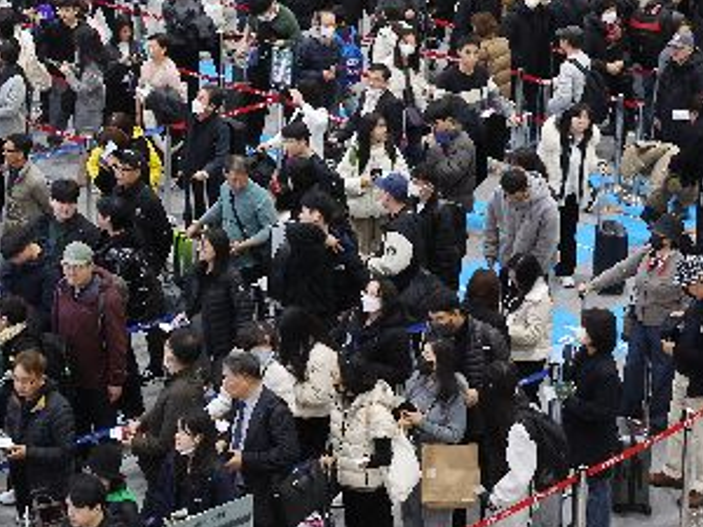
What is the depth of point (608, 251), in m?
15.69
